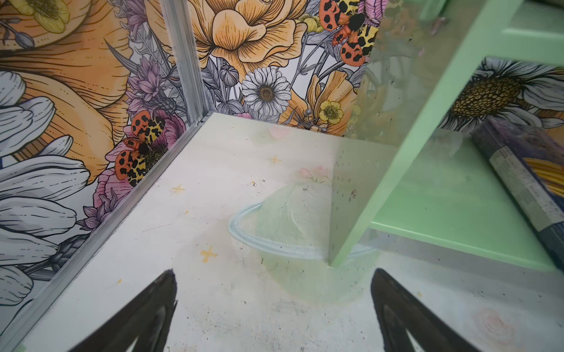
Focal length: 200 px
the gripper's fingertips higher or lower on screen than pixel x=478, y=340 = higher
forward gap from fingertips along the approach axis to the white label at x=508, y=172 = 13.6 centimeters
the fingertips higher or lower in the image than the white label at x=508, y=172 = lower
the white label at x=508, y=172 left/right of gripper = right
